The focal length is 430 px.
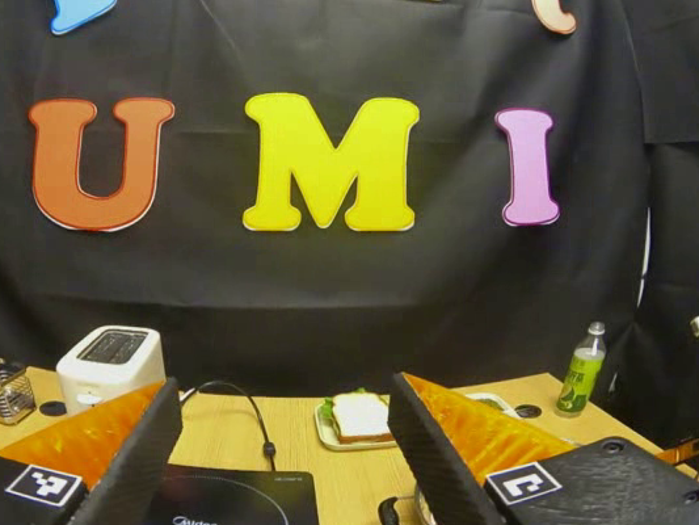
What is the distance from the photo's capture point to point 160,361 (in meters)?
0.658

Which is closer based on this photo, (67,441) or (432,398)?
(67,441)

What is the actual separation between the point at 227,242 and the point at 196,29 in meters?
0.519

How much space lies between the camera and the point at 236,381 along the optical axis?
870mm

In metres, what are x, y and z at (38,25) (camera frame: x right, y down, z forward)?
(-0.684, -0.578, 0.593)

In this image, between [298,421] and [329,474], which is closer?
[329,474]

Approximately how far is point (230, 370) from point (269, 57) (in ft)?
2.510

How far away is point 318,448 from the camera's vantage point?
0.625 meters

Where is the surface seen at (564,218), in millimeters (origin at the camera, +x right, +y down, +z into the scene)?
(568, -108, 994)

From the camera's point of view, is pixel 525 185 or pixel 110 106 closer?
pixel 110 106

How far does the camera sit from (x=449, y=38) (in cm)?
83.9

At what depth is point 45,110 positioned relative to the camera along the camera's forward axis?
0.655 meters

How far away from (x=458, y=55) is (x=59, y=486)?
1.043 metres

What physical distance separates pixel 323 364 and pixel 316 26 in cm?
83.6

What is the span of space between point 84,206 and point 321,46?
63.6 centimetres

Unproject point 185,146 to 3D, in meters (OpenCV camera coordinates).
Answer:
(-0.324, -0.258, 0.755)

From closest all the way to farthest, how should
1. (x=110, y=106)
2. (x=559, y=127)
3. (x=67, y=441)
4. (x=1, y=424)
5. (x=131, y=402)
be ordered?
(x=67, y=441)
(x=131, y=402)
(x=1, y=424)
(x=110, y=106)
(x=559, y=127)

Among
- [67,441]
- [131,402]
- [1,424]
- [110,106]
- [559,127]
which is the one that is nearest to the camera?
[67,441]

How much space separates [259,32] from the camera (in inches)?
28.93

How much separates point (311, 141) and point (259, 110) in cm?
12.8

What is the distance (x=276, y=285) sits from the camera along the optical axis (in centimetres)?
85.0

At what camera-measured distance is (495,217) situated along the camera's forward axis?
36.89 inches

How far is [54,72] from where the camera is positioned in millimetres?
639
